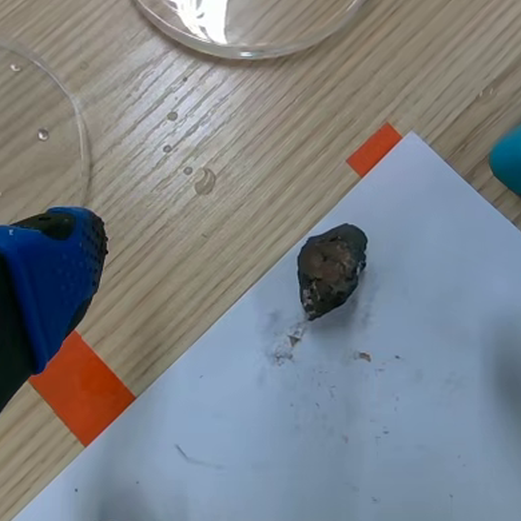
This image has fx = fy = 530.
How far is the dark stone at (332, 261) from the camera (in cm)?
14.5
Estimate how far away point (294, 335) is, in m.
0.157
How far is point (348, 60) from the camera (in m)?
0.174
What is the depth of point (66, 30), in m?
0.175
